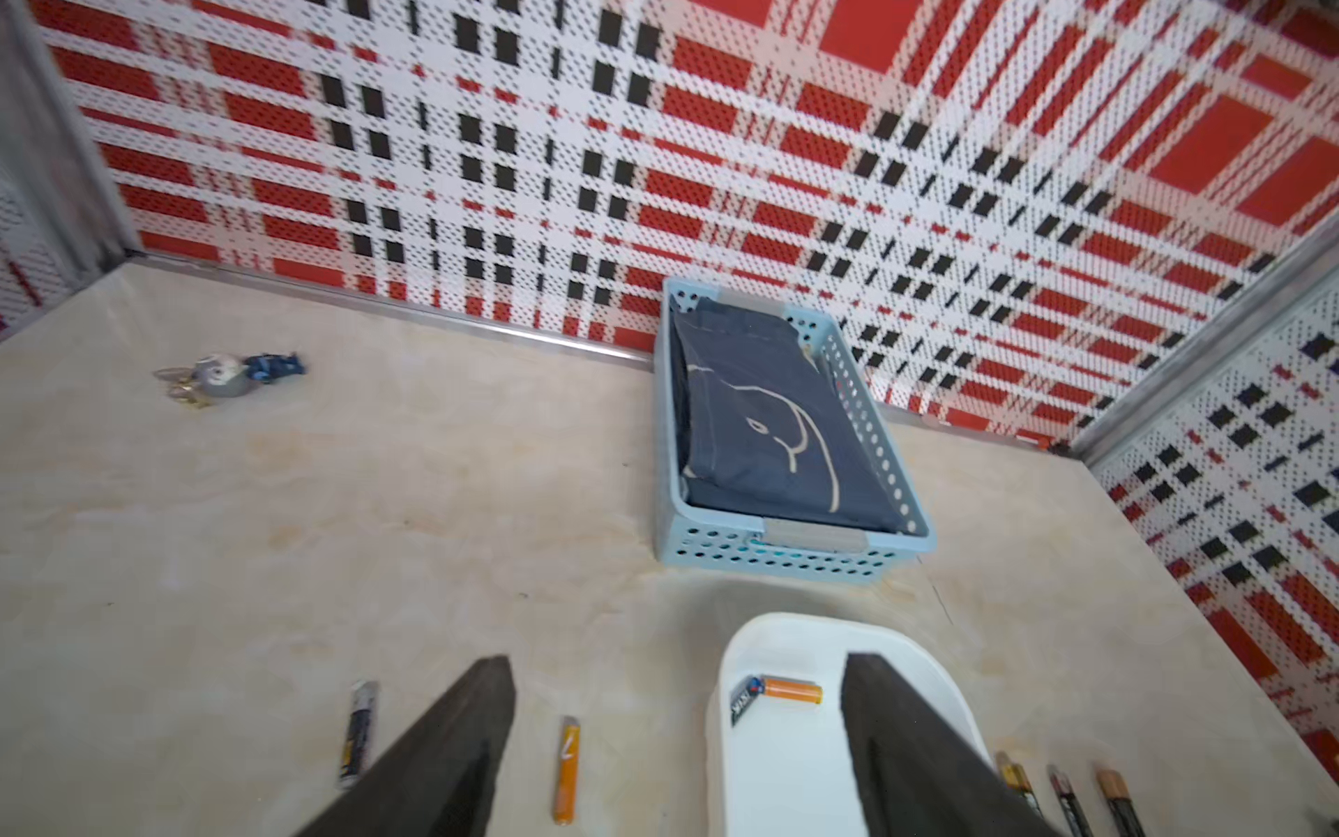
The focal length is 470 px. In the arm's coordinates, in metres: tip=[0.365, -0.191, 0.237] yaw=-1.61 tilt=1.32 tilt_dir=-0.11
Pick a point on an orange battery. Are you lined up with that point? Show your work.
Orange battery: at (792, 690)
Going straight down, the gripper lands: below the image
Offset right in the image ≈ 0.145 m
Offset up in the image ≈ 0.085 m
Image right, in the arm's axes = (cos(yaw), sin(yaw)) = (cos(-1.61), sin(-1.61)) = (-0.039, -0.999)
Image up, in the arm's axes = (-sin(yaw), cos(yaw)) = (0.999, -0.039)
Move = offset right × image right + offset up × image up = 0.145 × (-0.039, -0.999) + 0.085 × (0.999, -0.039) = (0.079, -0.148) m
New position = tip + move = (0.365, -0.191) + (0.079, -0.148) = (0.444, -0.339) m
Length of the move = √(0.079² + (-0.148)²) = 0.168 m
Lined up (within 0.02 m)? 0.168 ≥ 0.02, so no
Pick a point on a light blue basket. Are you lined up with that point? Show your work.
Light blue basket: at (708, 538)
Going straight down, the gripper lands: below the image
Offset right in the image ≈ 0.077 m
Offset up in the image ≈ 0.161 m
Image right, in the arm's axes = (cos(yaw), sin(yaw)) = (cos(-1.61), sin(-1.61)) = (-0.039, -0.999)
Image up, in the arm's axes = (-sin(yaw), cos(yaw)) = (0.999, -0.039)
Move = offset right × image right + offset up × image up = 0.077 × (-0.039, -0.999) + 0.161 × (0.999, -0.039) = (0.158, -0.083) m
New position = tip + move = (0.365, -0.191) + (0.158, -0.083) = (0.523, -0.274) m
Length of the move = √(0.158² + (-0.083)²) = 0.178 m
Lined up (within 0.02 m)? 0.178 ≥ 0.02, so no
